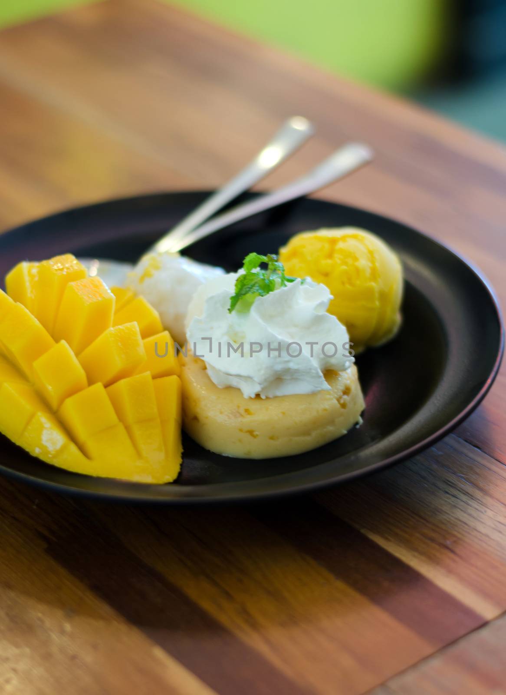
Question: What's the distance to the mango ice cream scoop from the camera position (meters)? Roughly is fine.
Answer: It's roughly 0.50 m from the lens.

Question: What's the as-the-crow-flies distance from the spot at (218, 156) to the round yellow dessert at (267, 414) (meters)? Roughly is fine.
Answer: That's roughly 0.27 m.

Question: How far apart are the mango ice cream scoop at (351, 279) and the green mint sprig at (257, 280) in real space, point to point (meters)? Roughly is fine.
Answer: About 0.07 m apart.

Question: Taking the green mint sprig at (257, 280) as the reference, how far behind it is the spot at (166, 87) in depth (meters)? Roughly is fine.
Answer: 0.30 m, approximately.

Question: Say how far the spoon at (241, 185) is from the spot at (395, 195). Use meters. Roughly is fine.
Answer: approx 0.10 m

